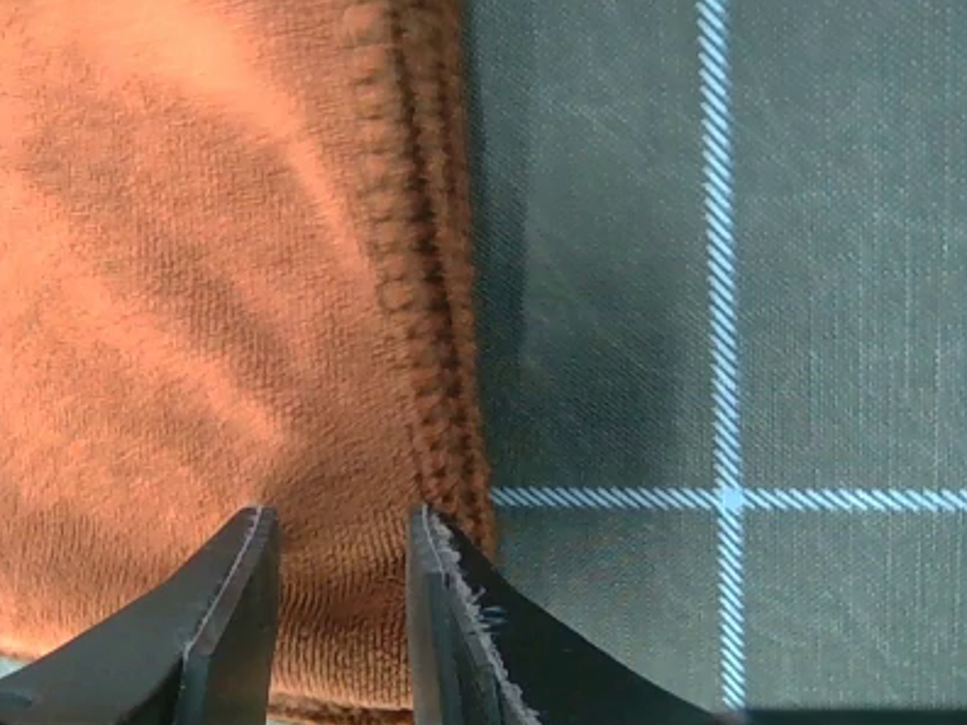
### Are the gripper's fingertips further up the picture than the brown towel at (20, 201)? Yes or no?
No.

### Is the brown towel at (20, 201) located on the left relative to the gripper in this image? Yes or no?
yes

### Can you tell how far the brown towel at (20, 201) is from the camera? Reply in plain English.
Depth: 6 inches.

